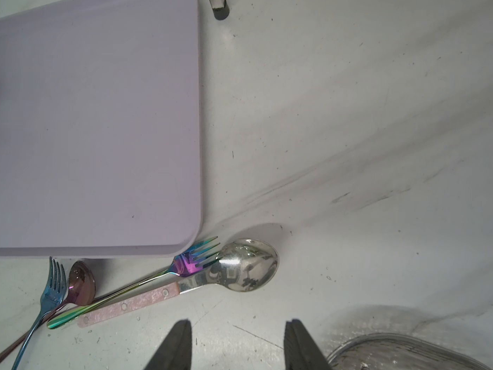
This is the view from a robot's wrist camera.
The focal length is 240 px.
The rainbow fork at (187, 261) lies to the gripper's left.
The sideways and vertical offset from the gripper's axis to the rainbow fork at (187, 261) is 5 centimeters left and 6 centimeters down.
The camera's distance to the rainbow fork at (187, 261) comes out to 22 centimeters.
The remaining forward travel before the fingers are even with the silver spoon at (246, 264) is 8 centimeters.
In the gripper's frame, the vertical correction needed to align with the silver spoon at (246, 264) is 4 centimeters down.
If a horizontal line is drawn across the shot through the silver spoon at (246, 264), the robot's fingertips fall below it.
